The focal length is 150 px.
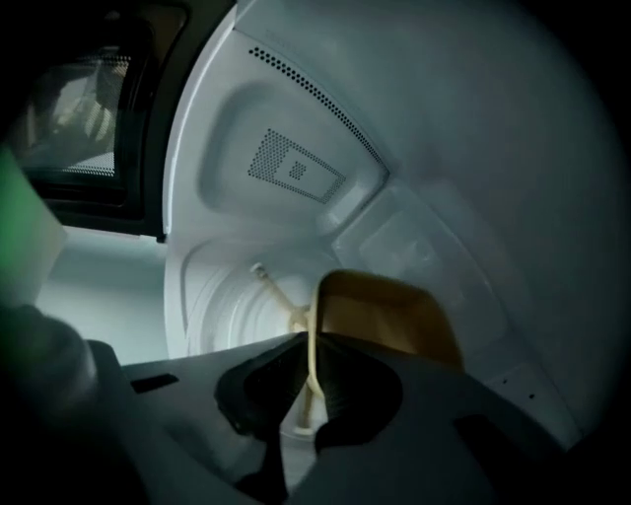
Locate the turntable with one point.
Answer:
(232, 306)

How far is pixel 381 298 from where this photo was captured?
0.512ft

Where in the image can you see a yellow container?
(389, 321)

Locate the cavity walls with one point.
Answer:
(295, 167)

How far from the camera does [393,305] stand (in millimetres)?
159

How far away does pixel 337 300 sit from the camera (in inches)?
5.79
